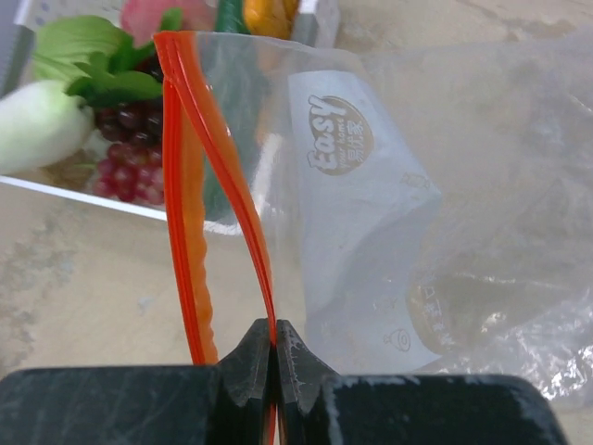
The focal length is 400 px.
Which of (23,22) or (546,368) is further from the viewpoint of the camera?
(23,22)

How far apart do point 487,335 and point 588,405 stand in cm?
6.2

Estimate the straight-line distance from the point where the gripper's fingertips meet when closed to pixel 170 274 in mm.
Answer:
230

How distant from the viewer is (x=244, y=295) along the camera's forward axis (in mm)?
321

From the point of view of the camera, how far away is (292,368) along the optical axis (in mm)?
90

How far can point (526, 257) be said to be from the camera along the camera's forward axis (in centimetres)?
25.9

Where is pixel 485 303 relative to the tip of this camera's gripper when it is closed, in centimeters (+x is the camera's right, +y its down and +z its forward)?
(12.9, 1.4, 11.6)

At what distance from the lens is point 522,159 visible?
0.270 metres

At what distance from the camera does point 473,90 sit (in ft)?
0.947

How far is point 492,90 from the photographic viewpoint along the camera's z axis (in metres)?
0.284

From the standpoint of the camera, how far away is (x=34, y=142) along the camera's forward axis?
29.6cm

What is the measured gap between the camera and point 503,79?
0.283 meters

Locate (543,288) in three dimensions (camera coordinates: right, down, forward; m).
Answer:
(0.152, 0.041, 0.252)

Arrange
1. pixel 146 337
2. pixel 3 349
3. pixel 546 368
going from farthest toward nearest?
1. pixel 3 349
2. pixel 146 337
3. pixel 546 368

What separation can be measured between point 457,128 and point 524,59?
2.47 inches

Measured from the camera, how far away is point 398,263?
0.846 ft

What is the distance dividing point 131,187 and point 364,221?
0.204 metres

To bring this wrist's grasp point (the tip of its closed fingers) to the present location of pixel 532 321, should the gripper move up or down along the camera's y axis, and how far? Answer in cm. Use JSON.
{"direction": "down", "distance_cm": 2.3}

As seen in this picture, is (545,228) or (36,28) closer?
(545,228)

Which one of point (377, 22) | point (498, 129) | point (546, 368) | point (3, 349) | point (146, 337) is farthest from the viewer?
point (3, 349)

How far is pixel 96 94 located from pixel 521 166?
29.5cm

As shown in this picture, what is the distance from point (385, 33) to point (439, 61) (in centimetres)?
5.0

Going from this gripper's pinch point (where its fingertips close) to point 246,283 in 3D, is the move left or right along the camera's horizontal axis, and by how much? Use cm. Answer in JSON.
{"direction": "left", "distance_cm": 3.2}

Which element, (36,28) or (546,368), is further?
(36,28)

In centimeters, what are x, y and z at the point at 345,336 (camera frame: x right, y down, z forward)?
(2.9, 7.0, 24.6)

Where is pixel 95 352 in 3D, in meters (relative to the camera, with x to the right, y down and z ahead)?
(-0.188, 0.122, 0.365)

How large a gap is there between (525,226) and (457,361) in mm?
97
